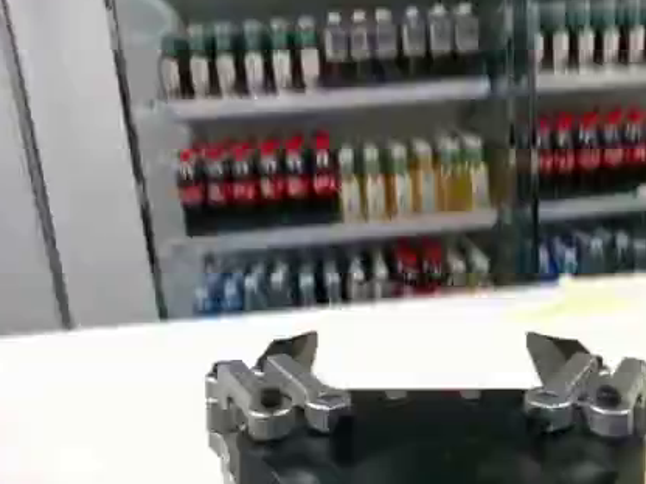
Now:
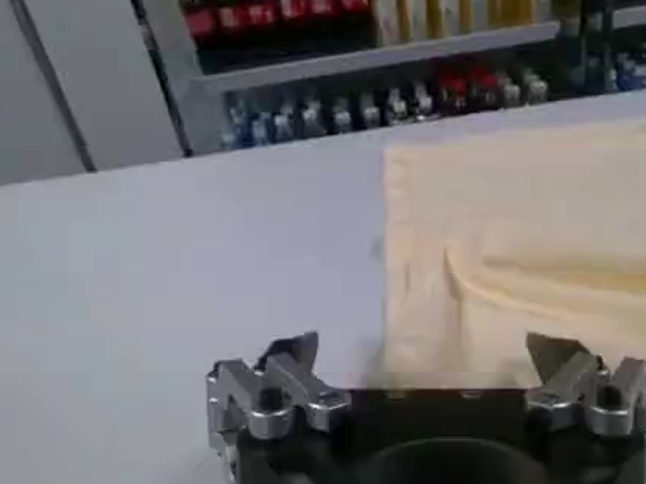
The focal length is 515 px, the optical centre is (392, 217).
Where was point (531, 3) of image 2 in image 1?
[472, 195]
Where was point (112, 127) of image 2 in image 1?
[94, 275]
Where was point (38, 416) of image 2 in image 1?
out of view
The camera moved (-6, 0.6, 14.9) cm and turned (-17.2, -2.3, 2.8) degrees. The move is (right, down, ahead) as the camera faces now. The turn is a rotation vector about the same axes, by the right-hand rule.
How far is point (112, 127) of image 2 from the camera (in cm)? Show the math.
Match in image 1: (94, 275)
Lens distortion: small
Corrected for the turn = (94, 275) rotated by (17.2, 2.3, -2.8) degrees = (118, 133)
Parallax in x = 118 - 112 = 6 px, too small to triangulate
Depth: about 187.7 cm
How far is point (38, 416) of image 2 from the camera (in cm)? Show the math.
Match in image 1: out of view, so can't triangulate
Depth: about 24.8 cm
